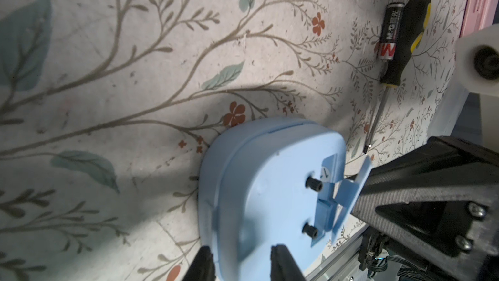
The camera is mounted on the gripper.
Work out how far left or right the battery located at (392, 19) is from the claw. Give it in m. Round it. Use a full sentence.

The left-right offset of the battery located at (392, 19) with respect to the end effector is 0.14 m right.

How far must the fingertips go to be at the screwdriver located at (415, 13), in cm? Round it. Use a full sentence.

Measured at the fingertips, my distance to the screwdriver located at (415, 13) is 25 cm.

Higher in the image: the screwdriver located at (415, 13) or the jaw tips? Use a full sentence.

The screwdriver located at (415, 13) is higher in the image.

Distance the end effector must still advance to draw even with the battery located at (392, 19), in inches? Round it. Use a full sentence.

The approach-axis offset between the TCP and the battery located at (392, 19) is 6 in.

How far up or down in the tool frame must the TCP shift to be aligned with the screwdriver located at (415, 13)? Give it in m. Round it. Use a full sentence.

The up/down offset of the screwdriver located at (415, 13) from the tool axis, in gripper coordinates, is 0.09 m up.

